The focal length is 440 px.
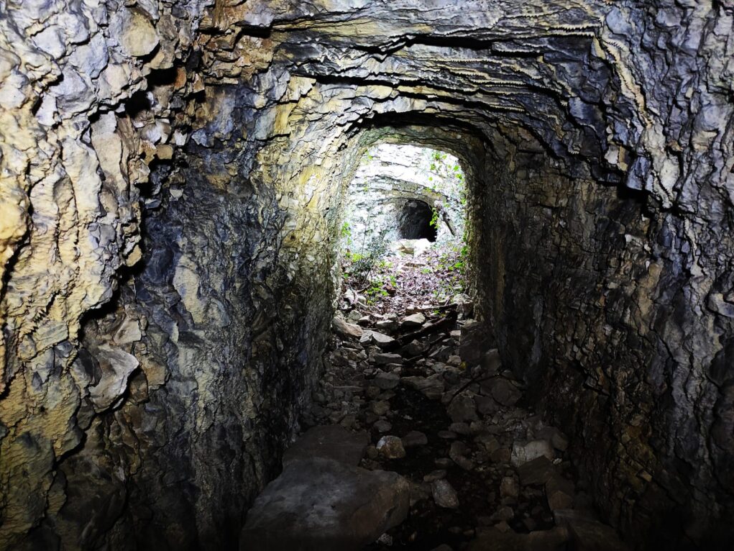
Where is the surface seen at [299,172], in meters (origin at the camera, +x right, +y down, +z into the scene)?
(-0.60, -0.91, 3.88)

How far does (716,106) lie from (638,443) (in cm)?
213

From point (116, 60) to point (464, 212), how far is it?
26.4 feet

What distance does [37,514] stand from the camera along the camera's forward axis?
1.72 meters

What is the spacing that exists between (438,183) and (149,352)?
9.41 metres

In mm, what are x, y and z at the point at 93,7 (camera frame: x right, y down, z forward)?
(-896, -878, 1444)

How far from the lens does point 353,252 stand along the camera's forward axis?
34.6ft

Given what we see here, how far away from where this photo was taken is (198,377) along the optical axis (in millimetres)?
2745

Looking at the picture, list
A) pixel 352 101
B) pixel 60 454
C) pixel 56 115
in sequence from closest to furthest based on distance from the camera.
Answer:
pixel 56 115 → pixel 60 454 → pixel 352 101

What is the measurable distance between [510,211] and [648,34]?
3025 mm

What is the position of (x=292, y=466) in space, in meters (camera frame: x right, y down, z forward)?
(-0.67, 1.72, 3.96)

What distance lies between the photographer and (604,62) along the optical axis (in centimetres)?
257

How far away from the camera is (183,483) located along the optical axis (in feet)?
8.78

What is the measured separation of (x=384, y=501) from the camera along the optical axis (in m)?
3.64

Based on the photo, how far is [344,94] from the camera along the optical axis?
11.4ft

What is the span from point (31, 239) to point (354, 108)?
2846 millimetres

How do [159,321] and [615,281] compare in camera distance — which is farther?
[615,281]

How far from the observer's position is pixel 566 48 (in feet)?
8.68

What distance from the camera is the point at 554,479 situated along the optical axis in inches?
153

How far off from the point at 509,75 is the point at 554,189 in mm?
1361

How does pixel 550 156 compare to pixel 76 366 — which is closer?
pixel 76 366

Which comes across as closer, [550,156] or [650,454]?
[650,454]

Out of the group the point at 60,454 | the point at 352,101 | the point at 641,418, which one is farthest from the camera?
the point at 352,101
